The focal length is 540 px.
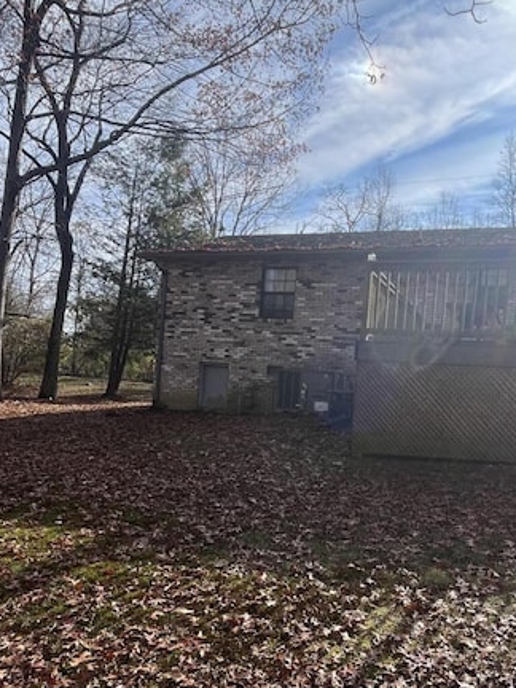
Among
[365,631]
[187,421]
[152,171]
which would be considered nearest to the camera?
[365,631]

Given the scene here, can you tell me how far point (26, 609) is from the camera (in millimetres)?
3538

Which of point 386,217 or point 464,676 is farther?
point 386,217

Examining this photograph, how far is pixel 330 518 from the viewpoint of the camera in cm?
524

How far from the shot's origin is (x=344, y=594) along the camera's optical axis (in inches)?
142

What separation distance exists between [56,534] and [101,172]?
18293 millimetres

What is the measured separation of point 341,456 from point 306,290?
586 cm

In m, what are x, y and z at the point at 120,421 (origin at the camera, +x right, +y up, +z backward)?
(-2.77, -1.70, -11.53)

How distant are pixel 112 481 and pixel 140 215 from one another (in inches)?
639

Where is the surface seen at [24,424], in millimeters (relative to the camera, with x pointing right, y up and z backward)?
(-4341, -1636, -10769)

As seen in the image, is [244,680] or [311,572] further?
[311,572]

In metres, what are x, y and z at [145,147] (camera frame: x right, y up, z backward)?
(-3.73, 6.65, -20.89)

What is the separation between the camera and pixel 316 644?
3019 mm

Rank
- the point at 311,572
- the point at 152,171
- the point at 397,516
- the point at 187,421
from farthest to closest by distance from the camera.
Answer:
the point at 152,171 > the point at 187,421 > the point at 397,516 > the point at 311,572

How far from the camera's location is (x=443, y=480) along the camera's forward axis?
625 cm

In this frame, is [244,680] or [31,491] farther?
[31,491]

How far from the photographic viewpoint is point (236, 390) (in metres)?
12.9

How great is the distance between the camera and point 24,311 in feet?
83.1

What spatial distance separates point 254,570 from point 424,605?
4.40 feet

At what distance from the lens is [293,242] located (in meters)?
14.5

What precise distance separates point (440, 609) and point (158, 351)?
11372 millimetres

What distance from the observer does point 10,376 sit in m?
21.3

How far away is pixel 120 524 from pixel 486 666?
140 inches
